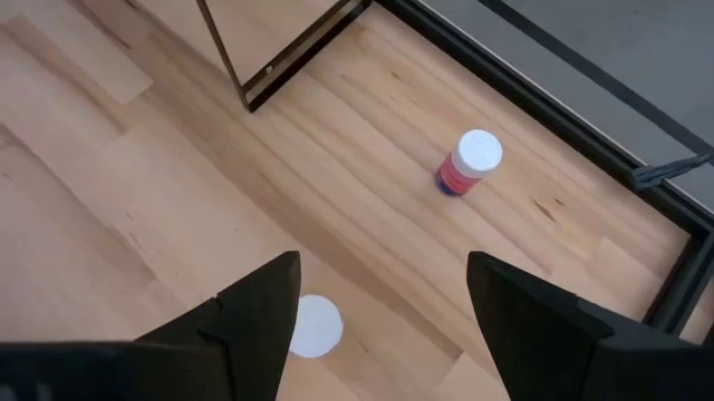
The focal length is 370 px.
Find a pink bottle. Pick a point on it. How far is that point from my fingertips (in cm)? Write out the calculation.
Where the fingertips would meet: at (389, 263), depth ≈ 10.9 cm
Pink bottle: at (472, 160), depth ≈ 30.2 cm
Forward = object depth − fingertip depth = 30.2 − 10.9 = 19.3 cm
Right of the fingertips ≈ 8.8 cm
Down from the fingertips ≈ -5.2 cm
Distance = √(forward² + right² + down²) = √(19.3² + 8.8² + (-5.2)²) = 21.8 cm
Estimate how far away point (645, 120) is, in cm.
141.7
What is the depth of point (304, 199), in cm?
36.7
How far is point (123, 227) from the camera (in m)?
0.349
